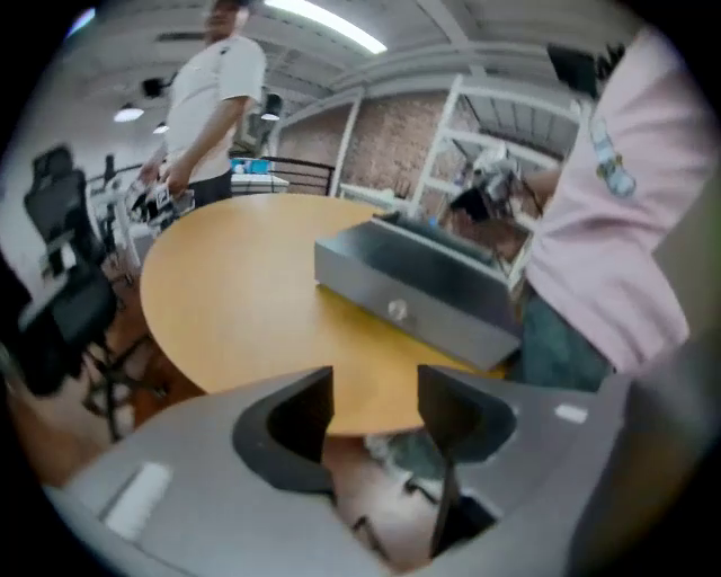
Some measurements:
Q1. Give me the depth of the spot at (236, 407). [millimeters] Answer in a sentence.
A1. The spot at (236, 407) is at a depth of 48 mm.

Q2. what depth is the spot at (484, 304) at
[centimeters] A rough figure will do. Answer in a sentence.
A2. Relative to the camera, the spot at (484, 304) sits at a depth of 17 cm.

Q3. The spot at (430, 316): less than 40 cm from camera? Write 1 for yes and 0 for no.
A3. 1

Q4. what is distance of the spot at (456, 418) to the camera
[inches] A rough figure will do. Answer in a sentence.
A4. The spot at (456, 418) lies at roughly 3 in from the camera.

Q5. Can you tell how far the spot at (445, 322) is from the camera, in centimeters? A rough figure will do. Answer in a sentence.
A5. The spot at (445, 322) appears at a camera distance of 17 cm.

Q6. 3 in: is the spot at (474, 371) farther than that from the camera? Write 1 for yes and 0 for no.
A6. 1

